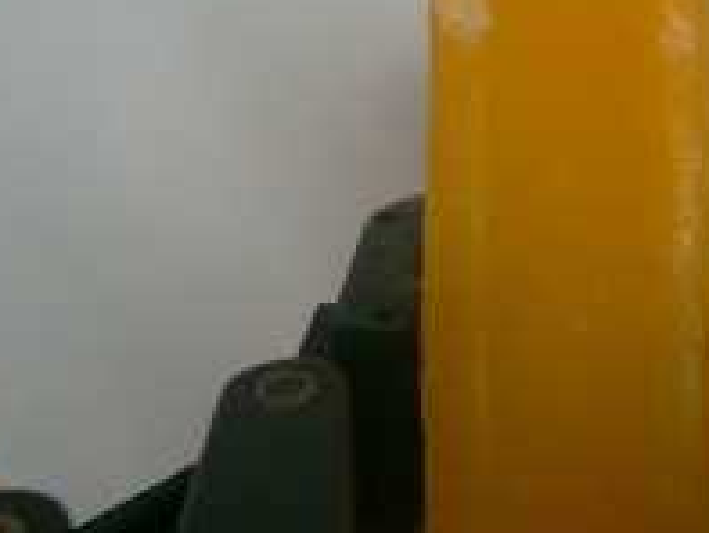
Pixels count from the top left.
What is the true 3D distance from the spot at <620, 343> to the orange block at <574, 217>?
My estimate is 13 mm.
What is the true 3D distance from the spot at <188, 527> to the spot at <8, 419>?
My estimate is 131 mm.
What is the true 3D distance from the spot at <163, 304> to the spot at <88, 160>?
My estimate is 36 mm.
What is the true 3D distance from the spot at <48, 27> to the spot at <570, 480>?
My estimate is 158 mm.
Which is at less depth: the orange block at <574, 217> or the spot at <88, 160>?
Looks like the orange block at <574, 217>.
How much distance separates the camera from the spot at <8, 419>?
I'd estimate 176 mm.
